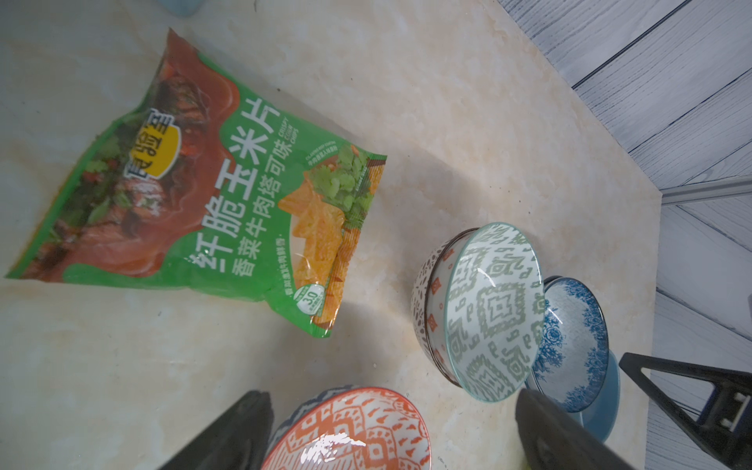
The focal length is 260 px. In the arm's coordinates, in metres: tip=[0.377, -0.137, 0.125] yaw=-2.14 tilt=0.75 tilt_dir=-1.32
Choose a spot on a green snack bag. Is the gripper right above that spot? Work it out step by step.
Green snack bag: at (217, 198)
Going straight down, the gripper lands at: (310, 337)
Error right in the picture ≈ -0.053 m
Error up in the picture ≈ 0.075 m
Picture right, in the arm's axes = (cos(yaw), sin(yaw)) = (cos(-2.14), sin(-2.14)) = (-0.539, -0.842)
Picture up, in the arm's axes = (-sin(yaw), cos(yaw)) = (0.842, -0.539)
Move = error right · picture right + error up · picture up = -0.053 · (-0.539, -0.842) + 0.075 · (0.842, -0.539) = (0.092, 0.004) m
Goal = tip + move = (0.377, -0.137) + (0.092, 0.004) = (0.469, -0.133) m
Length of the move = √(0.092² + 0.004²) = 0.092 m
Lined up (within 0.02 m)? 0.092 ≥ 0.02, so no
